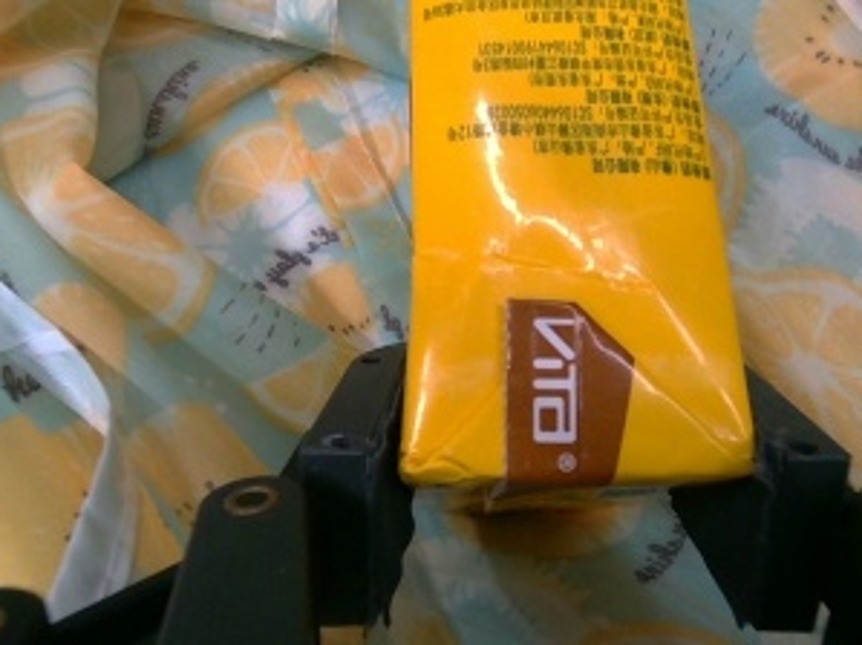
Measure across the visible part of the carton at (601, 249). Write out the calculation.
Physical size ≈ 3.9 cm
Edges: (413, 249), (725, 249)
Apparent size = 725 - 413 = 312 px
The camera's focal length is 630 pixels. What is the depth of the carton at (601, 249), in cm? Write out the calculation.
Depth = focal length · physical size / apparent size = 630 · 3.9 / 312 = 7.9 cm
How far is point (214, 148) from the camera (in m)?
0.15
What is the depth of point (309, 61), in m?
0.15
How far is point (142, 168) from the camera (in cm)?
14.4
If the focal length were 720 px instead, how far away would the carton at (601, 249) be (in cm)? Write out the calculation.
Depth = focal length · physical size / apparent size = 720 · 3.9 / 312 = 9.0 cm
